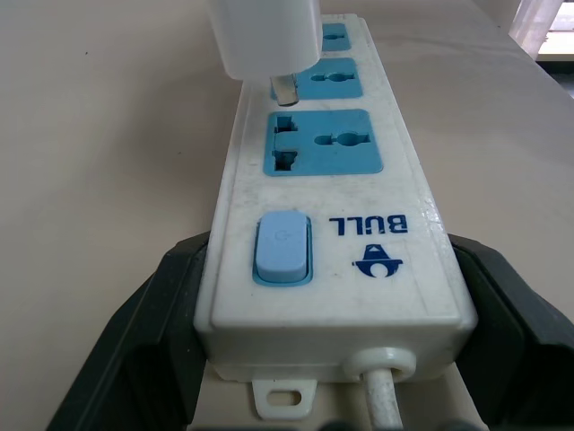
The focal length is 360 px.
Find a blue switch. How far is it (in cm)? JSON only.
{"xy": [282, 246], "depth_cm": 7.6}
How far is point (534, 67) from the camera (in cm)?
21.4
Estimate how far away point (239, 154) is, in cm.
10.4
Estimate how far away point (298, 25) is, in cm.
7.0
